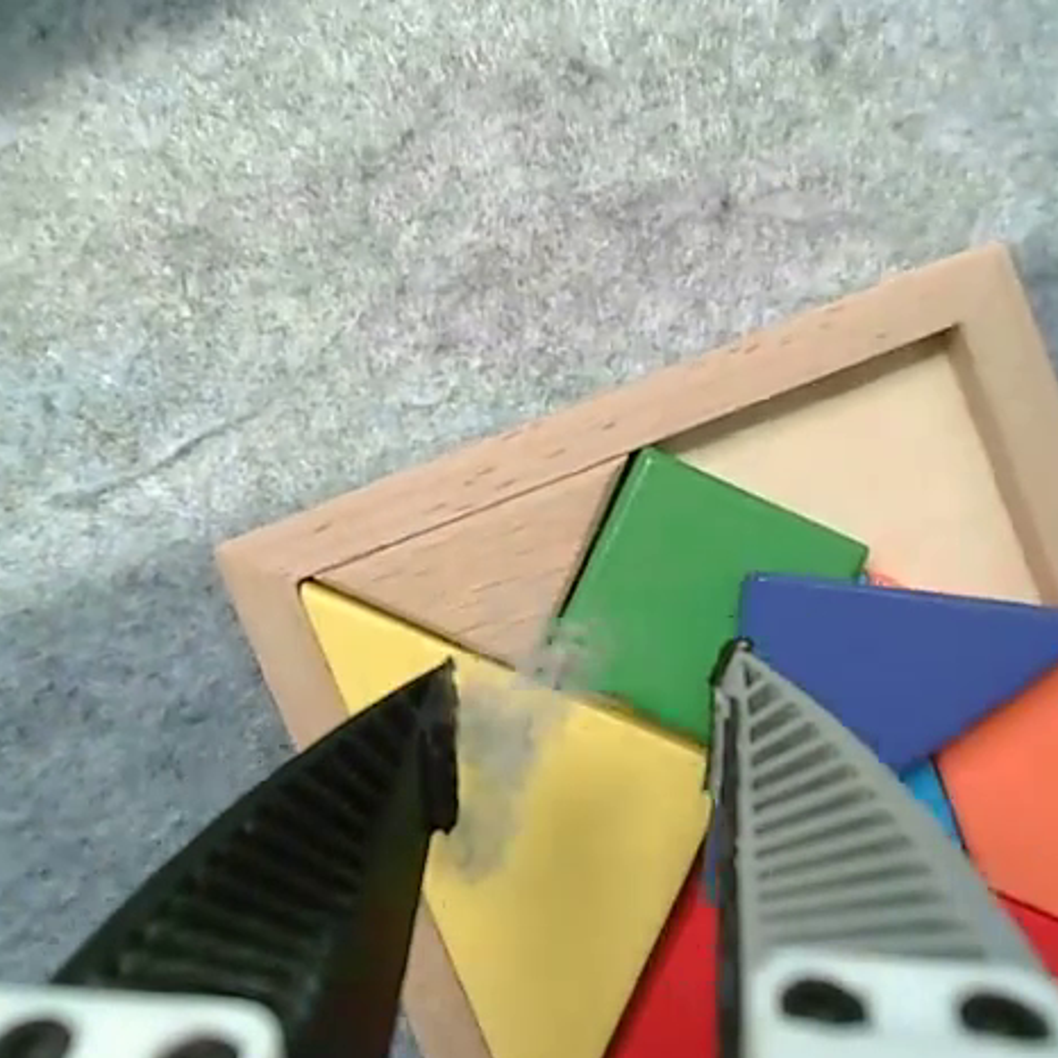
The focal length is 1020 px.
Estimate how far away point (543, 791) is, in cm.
14.9
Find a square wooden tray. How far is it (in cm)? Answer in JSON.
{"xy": [916, 375], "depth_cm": 15.1}
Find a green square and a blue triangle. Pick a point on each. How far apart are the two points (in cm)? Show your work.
Green square: pixel (684, 534), depth ≈ 14.6 cm
Blue triangle: pixel (907, 668), depth ≈ 14.1 cm
Difference across the image ≈ 3.5 cm
Depth difference = 14.6 - 14.1 = 0.5 cm
Distance = √(difference across the image² + depth difference²) = √(3.5² + 0.5²) = 3.5 cm
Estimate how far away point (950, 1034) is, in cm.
7.1
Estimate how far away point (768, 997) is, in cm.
7.4
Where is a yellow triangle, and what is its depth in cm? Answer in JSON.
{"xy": [552, 920], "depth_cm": 15.0}
